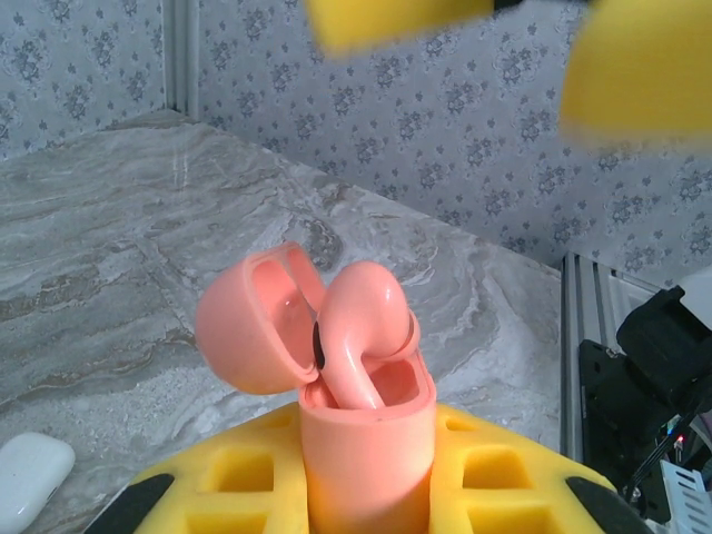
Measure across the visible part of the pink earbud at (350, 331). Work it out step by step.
True span ≈ 1.4 cm
Edges: (317, 314), (394, 354)
Apparent span = √((394 - 317)² + (354 - 314)²) = 87 px
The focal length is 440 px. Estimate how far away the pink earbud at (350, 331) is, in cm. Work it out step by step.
Distance from the camera = focal length · true span / apparent span = 440 · 1.4 / 87 = 7.1 cm
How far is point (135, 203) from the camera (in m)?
0.530
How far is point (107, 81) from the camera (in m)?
0.655
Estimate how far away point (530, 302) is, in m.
0.569
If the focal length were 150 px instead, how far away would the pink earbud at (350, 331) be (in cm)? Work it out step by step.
Distance from the camera = focal length · true span / apparent span = 150 · 1.4 / 87 = 2.4 cm
